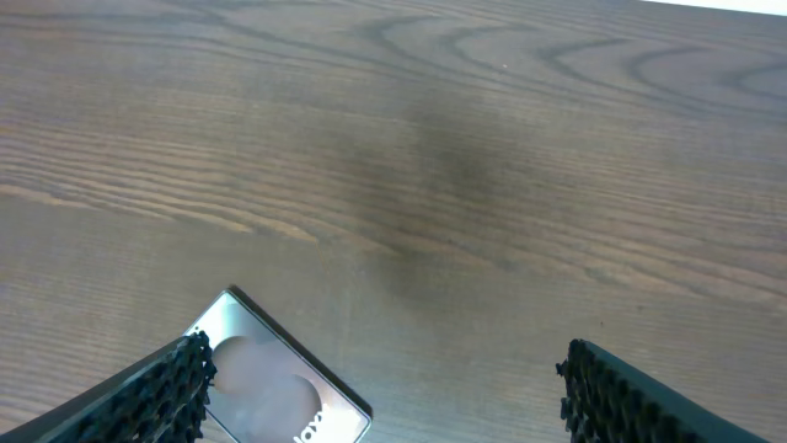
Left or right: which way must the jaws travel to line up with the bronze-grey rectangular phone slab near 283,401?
Left.
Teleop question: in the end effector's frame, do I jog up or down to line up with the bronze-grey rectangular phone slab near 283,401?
Down.
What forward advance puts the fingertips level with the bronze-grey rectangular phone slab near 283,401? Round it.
15 cm.
